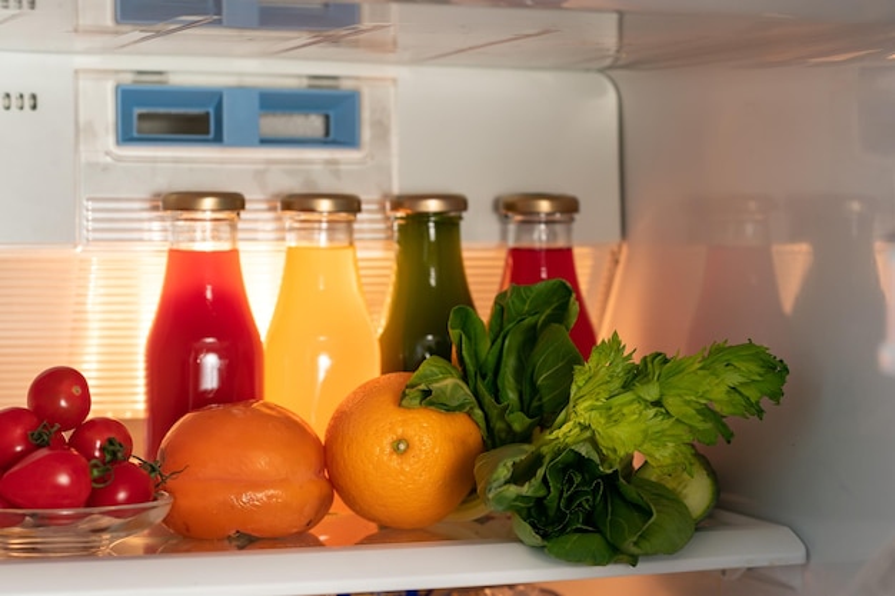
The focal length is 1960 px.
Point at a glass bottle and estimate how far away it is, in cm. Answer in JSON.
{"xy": [200, 318], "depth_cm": 105.7}
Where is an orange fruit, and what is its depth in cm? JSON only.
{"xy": [243, 472], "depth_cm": 95.6}
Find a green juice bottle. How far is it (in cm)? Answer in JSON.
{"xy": [423, 279], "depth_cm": 110.1}
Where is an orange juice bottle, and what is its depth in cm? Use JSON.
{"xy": [319, 312], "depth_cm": 107.9}
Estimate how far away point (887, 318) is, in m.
0.949
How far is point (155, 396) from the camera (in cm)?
105.7
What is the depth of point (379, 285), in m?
1.154
